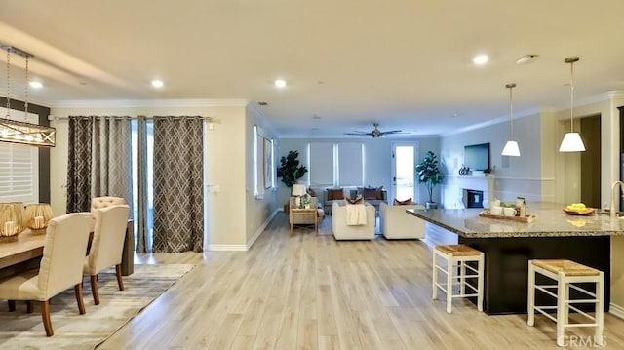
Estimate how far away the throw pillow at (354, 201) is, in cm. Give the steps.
Opposite edges: (344, 201), (363, 199)
Physical span ≈ 37.9 cm
Span in pixels = √((363 - 344)² + (201 - 199)²) = 19 px
Focal length ≈ 350 px
Depth = focal length · physical span / span in pixels = 350 · 37.9 / 19 = 698.2 cm
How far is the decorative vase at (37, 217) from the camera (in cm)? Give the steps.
Opposite edges: (39, 202), (39, 232)
Physical span ≈ 30.4 cm
Span in pixels = 232 - 202 = 30 px
Depth = focal length · physical span / span in pixels = 350 · 30.4 / 30 = 354.7 cm
